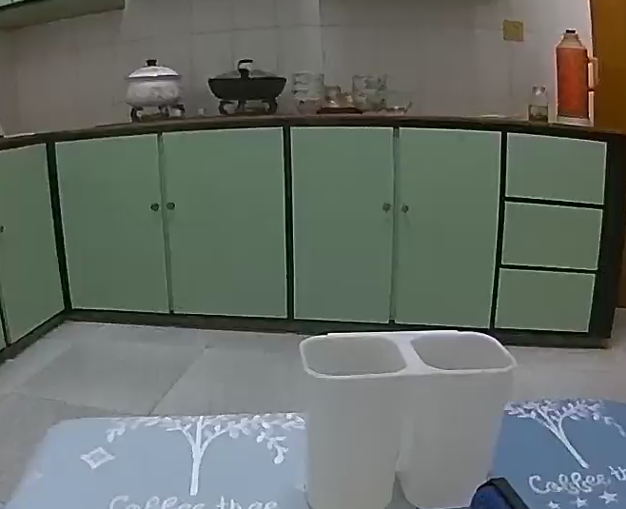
Estimate depth: the surface at (76, 61). A rough figure will do. Reply in plain English. -> Depth: 2.6 meters.
Depth to the surface at (239, 223), please. A rough figure will do. Reply in plain English. -> 2.1 meters, roughly.
What is the true 3D distance from the surface at (135, 180) to the surface at (328, 81)? A rough figure will do. Reply in plain English. -> Just about 0.9 meters.
please estimate depth for the surface at (541, 251)
A rough figure will do. Reply in plain English. -> Somewhere near 1.9 meters.
What's the distance from my viewpoint to the surface at (135, 180)? A rough figure will do. Reply in plain English. -> That's 2.1 meters.
Is it the surface at (328, 81) or the surface at (518, 360) that's closer to the camera? Reply in plain English. -> The nearer one is the surface at (518, 360).
Compute the depth of the surface at (590, 298) in camera coordinates. A rough figure will do. Reply in plain English. -> Close to 2.0 meters.
need distance the surface at (541, 251) to the surface at (76, 61)
A rough figure will do. Reply in plain English. -> They're about 2.2 meters apart.
